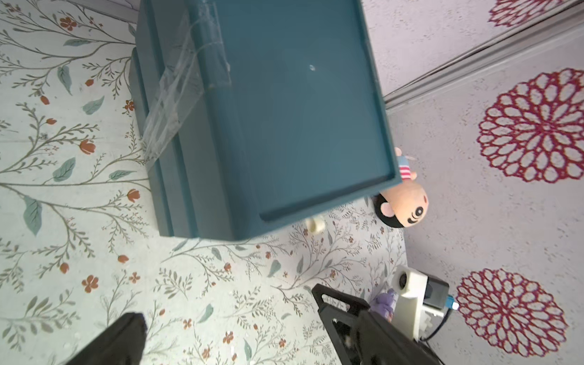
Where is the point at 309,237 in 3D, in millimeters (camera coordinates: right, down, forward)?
(28, 98, 456)

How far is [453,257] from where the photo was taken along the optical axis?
0.669m

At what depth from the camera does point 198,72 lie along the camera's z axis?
136 millimetres

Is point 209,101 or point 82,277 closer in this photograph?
point 209,101

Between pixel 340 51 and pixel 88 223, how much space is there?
31.1 cm

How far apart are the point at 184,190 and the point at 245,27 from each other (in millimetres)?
117

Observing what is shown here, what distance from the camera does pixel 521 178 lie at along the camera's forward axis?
582 millimetres

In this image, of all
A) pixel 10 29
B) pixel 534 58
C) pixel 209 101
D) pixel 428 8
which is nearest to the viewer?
pixel 209 101

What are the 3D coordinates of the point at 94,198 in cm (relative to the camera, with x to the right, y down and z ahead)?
(-23.3, 1.8, 24.6)

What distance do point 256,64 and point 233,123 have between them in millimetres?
42

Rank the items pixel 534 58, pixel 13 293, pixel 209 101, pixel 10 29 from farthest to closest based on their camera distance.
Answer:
1. pixel 534 58
2. pixel 10 29
3. pixel 13 293
4. pixel 209 101

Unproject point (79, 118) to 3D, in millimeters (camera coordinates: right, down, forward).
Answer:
(-253, -72, 249)

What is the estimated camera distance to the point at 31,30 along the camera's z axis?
232 mm

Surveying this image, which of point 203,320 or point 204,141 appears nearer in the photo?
point 204,141

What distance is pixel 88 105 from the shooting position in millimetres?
257

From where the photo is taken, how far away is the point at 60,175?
0.750 ft

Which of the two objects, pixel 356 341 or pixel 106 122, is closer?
pixel 356 341

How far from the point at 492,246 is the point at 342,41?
2.055 ft

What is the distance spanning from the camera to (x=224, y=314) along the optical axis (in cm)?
32.8

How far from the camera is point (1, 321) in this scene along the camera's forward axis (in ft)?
0.595

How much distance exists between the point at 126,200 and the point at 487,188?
741 millimetres

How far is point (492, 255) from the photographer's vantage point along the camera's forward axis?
0.615m

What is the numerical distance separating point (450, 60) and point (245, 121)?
68.3cm
